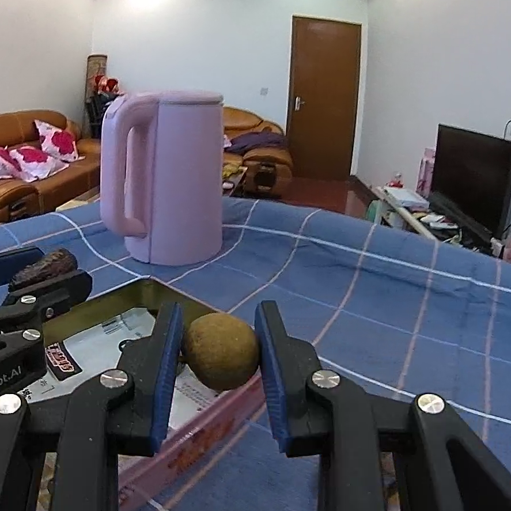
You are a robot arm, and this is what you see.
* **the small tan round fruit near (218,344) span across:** 2.2 cm
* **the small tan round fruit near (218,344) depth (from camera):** 10.0 cm
